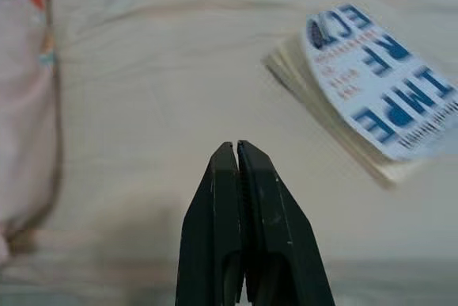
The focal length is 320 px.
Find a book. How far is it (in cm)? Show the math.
Pixel: (370, 96)
Endpoints: (306, 21), (435, 150)
Apparent size = sqrt((435 - 306)**2 + (150 - 21)**2) = 182 px
True size ~ 18.0 cm
Distance = focal length * true size / apparent size = 320 * 18.0 / 182 = 31.6 cm
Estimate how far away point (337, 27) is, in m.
0.383
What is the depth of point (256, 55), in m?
0.408
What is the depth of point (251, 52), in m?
0.411
